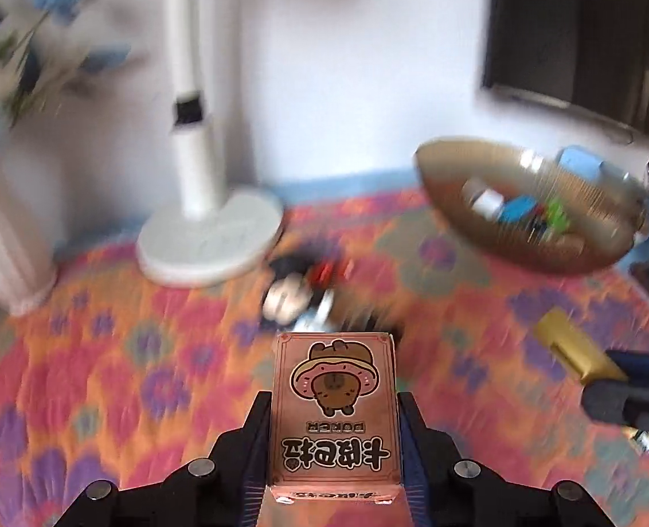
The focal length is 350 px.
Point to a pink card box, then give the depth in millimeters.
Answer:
[336, 409], 96 millimeters

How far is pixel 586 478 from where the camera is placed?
5.82 inches

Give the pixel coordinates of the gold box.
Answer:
[573, 343]

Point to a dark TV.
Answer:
(593, 24)

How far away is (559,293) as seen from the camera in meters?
0.290

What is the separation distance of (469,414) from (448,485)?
0.512 ft

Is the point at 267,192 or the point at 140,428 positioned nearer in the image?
the point at 140,428

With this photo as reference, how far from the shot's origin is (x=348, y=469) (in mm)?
83

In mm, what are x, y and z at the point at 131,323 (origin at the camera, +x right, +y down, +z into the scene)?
(-160, 45, 258)

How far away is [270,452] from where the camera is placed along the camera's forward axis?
0.089 meters

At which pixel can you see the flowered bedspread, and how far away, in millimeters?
(106, 386), 208 millimeters

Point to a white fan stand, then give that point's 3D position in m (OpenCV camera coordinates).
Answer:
(207, 226), at (-0.119, -0.039, 0.345)

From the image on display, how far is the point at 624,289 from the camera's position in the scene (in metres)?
0.298

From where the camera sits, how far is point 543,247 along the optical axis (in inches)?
9.47

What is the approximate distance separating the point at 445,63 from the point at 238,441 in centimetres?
53.9

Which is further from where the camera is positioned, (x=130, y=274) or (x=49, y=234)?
(x=49, y=234)

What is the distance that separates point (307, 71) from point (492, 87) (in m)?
0.234

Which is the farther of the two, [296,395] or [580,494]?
[296,395]

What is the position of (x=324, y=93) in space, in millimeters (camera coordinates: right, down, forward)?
(0, -222, 423)

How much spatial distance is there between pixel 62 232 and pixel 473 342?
50.3 centimetres

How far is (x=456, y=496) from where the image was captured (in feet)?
0.200

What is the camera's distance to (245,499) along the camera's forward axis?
6.3cm

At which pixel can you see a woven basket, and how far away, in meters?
(525, 203), 0.400 meters
